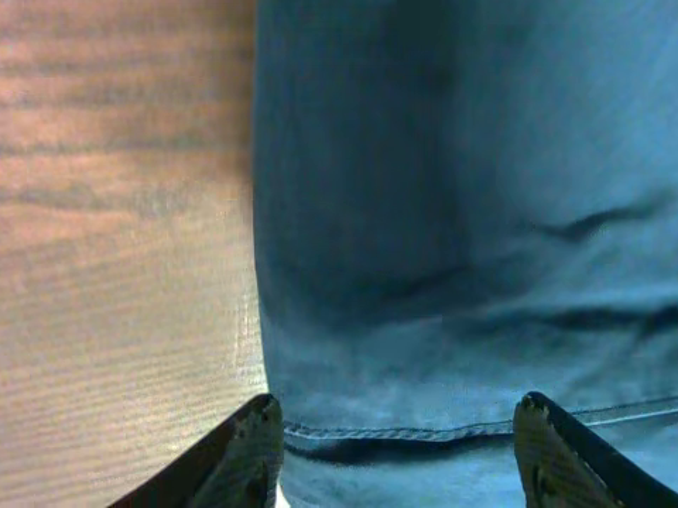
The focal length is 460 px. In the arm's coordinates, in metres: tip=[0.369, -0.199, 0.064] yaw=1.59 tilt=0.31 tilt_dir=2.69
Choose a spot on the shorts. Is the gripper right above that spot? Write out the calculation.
Shorts: pixel (538, 212)
Spot straight below the gripper: (369, 313)
Gap right in the image ≈ 0.062 m
Gap up in the image ≈ 0.036 m
Image right, in the arm's axes = (cos(yaw), sin(yaw)) = (cos(1.59), sin(1.59)) = (-0.019, 1.000)
Image up, in the arm's axes = (-sin(yaw), cos(yaw)) = (-1.000, -0.019)
Move = gap right * image right + gap up * image up = 0.062 * (-0.019, 1.000) + 0.036 * (-1.000, -0.019) = (-0.037, 0.061) m
Target = tip + move = (0.369, -0.199) + (-0.037, 0.061) = (0.332, -0.138) m
Distance to move = sqrt((-0.037)^2 + 0.061^2) = 0.071 m
Lined up (within 0.02 m)? 0.071 >= 0.02, so no
